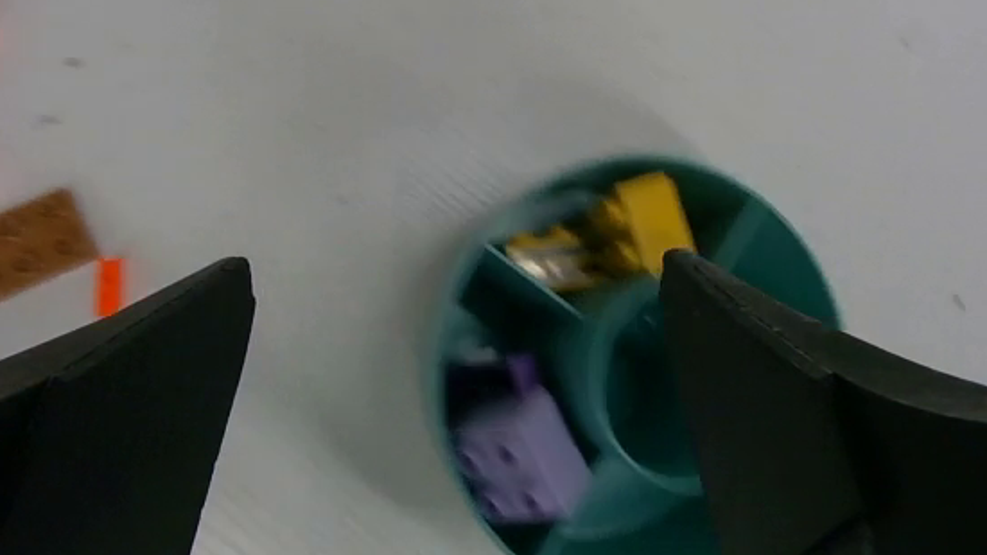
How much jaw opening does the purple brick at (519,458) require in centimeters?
3.4 cm

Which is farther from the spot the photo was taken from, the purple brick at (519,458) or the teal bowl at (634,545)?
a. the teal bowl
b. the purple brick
a

